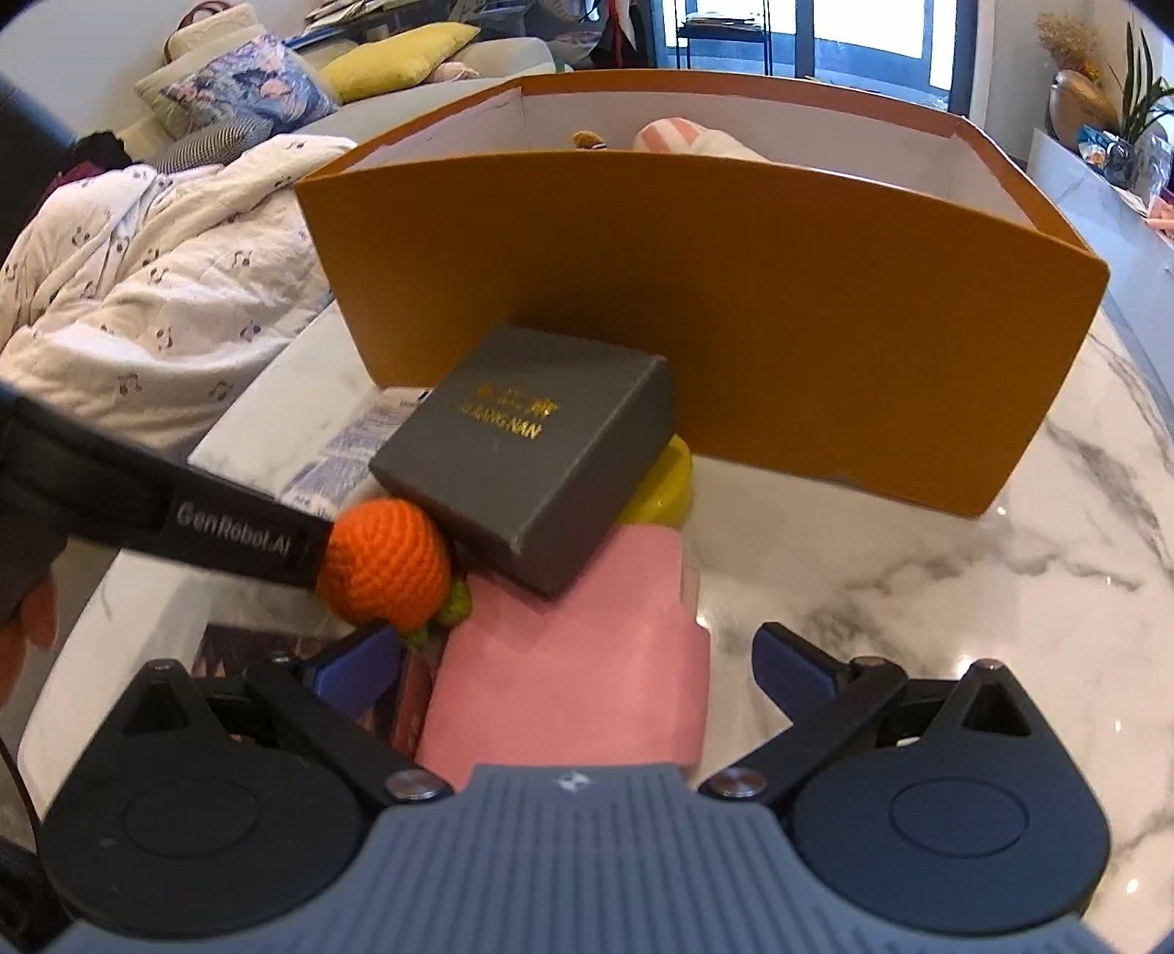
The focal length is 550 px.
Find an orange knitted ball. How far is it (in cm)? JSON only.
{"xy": [385, 568], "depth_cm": 14.2}
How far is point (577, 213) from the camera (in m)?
0.150
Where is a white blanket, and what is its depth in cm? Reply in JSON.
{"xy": [148, 293], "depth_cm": 46.6}
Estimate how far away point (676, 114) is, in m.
0.272
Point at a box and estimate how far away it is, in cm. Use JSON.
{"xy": [527, 452], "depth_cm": 14.8}
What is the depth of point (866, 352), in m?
0.150
